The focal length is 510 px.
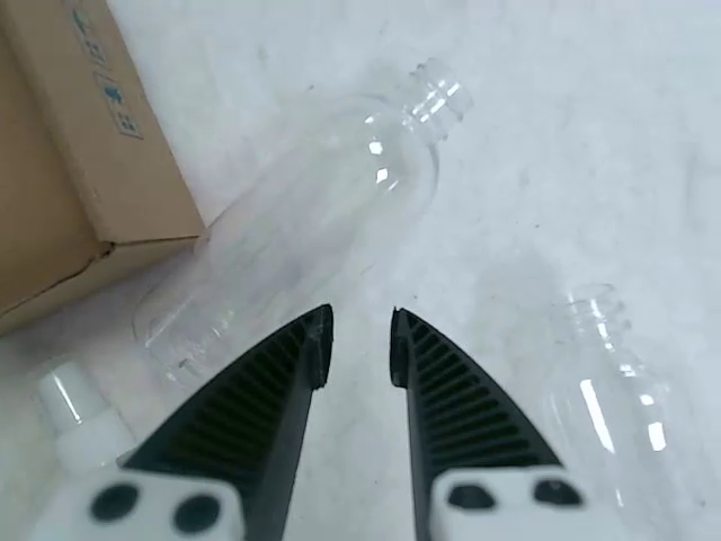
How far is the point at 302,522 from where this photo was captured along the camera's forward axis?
19.7 cm

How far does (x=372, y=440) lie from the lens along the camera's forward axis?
7.55 inches

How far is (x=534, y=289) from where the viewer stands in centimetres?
18.3

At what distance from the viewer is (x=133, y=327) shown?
20.1 centimetres

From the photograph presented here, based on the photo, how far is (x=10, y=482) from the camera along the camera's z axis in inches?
8.28

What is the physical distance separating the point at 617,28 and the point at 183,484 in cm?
19.2

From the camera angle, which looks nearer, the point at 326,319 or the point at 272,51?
the point at 326,319

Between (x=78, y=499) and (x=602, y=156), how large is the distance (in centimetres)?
17.9

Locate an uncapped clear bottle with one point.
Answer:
[304, 237]

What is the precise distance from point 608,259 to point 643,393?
49 mm

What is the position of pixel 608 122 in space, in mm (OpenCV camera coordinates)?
(84, -52, 179)

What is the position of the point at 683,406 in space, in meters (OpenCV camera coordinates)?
(0.110, 0.047, 0.178)

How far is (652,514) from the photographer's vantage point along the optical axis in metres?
0.180

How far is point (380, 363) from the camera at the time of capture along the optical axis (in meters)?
0.190

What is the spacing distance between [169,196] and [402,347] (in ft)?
0.334

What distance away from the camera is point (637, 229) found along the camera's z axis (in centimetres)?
17.8

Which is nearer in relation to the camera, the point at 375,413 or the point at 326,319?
the point at 326,319

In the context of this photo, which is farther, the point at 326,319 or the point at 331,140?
the point at 331,140
